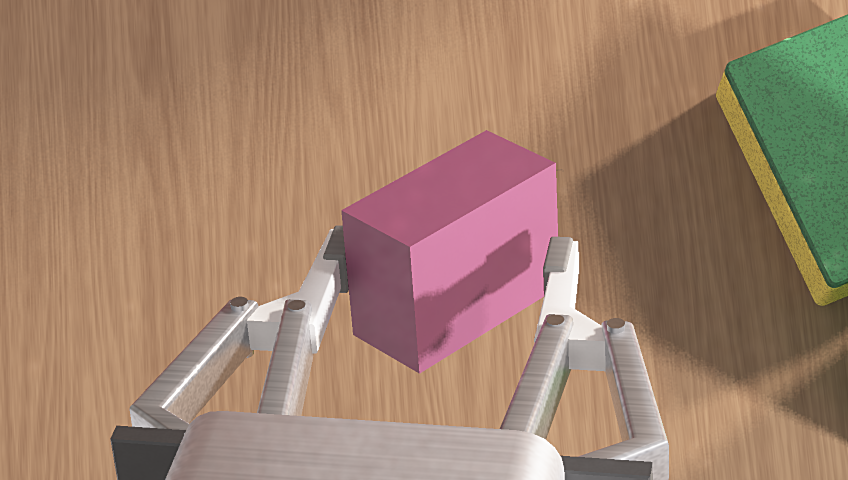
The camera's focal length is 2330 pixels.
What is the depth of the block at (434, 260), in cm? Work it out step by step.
Actual size ≈ 6.2 cm
Edge pixels: (351, 307), (556, 194)
Size in the image = √((556 - 351)² + (307 - 194)²) = 234 px
Distance from the camera = focal length × actual size / size in the image = 2330 × 6.2 / 234 = 61.7 cm
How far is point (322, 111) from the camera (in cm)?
97.5
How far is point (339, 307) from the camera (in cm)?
95.2
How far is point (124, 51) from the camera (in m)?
0.98
